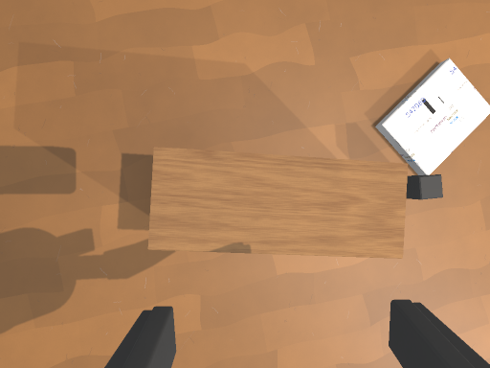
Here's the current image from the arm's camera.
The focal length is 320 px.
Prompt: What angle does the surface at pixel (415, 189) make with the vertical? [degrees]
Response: 2 deg

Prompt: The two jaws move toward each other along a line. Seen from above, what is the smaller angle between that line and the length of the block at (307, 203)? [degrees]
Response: 5 deg

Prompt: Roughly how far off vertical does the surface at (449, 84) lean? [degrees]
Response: 90 deg

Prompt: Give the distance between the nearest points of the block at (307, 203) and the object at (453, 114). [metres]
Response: 0.049 meters

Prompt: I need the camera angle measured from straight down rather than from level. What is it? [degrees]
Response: 6 deg

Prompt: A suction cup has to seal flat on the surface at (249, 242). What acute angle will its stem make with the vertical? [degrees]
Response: 0 deg

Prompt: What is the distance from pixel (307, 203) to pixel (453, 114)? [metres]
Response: 0.205 meters

